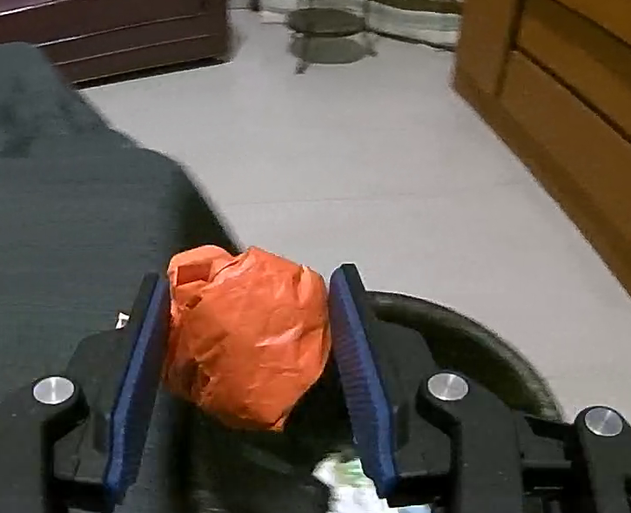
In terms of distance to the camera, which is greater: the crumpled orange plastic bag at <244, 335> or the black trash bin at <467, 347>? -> Comparing the black trash bin at <467, 347> and the crumpled orange plastic bag at <244, 335>, the more distant object is the black trash bin.
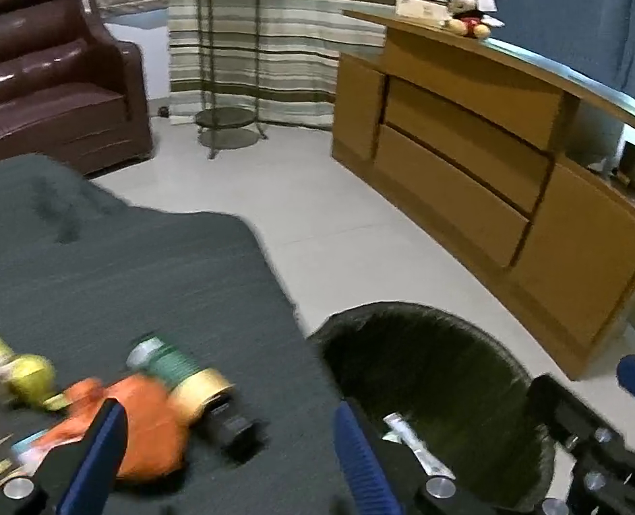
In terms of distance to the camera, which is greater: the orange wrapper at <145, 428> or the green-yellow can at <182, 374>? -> Comparing the green-yellow can at <182, 374> and the orange wrapper at <145, 428>, the more distant object is the green-yellow can.
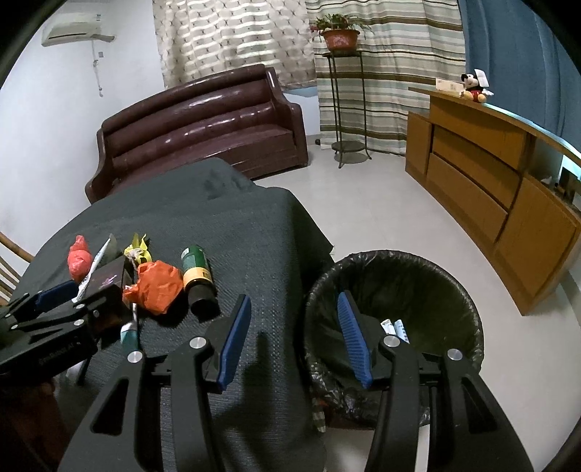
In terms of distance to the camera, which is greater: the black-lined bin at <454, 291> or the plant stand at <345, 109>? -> Comparing the plant stand at <345, 109> and the black-lined bin at <454, 291>, the more distant object is the plant stand.
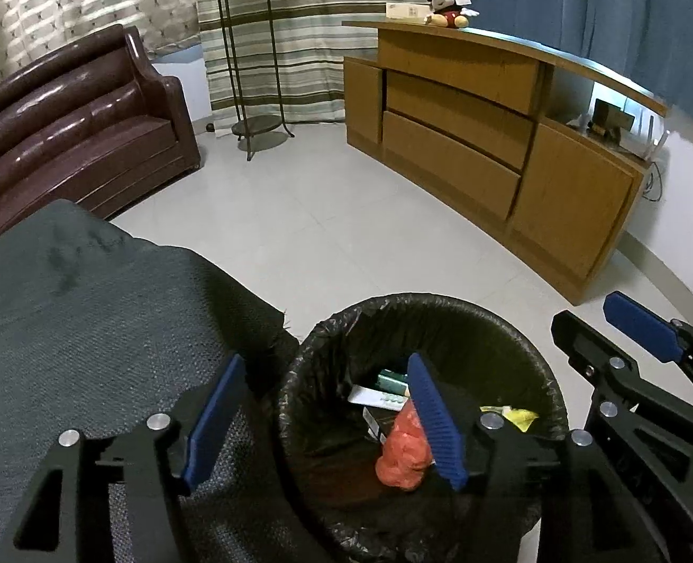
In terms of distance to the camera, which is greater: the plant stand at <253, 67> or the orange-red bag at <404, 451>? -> Comparing the orange-red bag at <404, 451> and the plant stand at <253, 67>, the more distant object is the plant stand.
